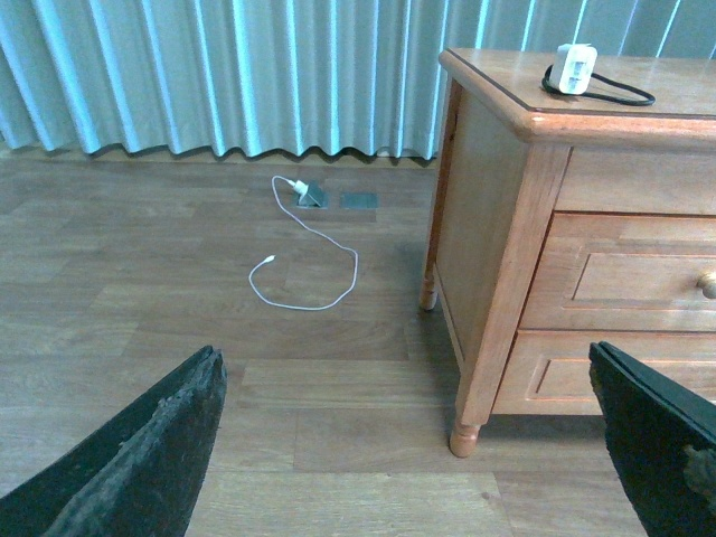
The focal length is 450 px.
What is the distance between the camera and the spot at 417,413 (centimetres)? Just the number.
73.8
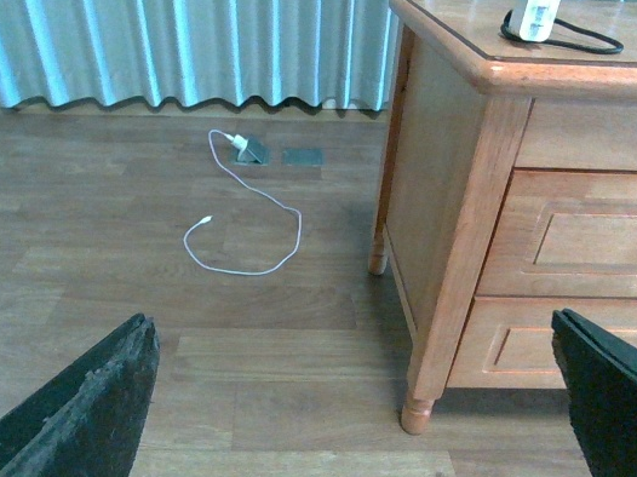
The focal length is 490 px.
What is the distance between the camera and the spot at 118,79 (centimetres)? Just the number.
167.0
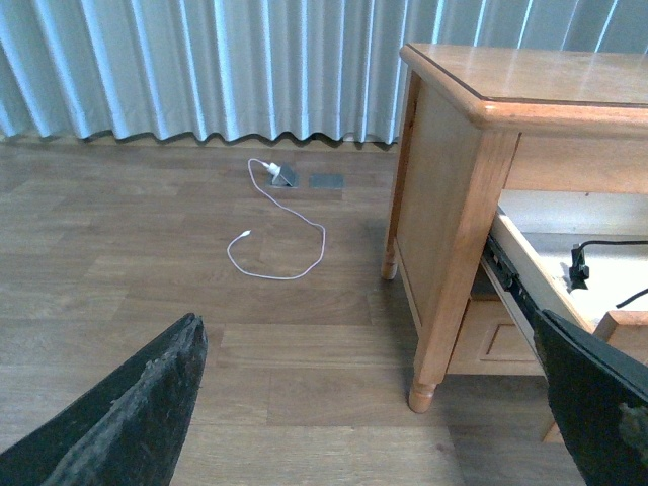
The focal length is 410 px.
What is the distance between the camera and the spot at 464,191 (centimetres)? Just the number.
43.4
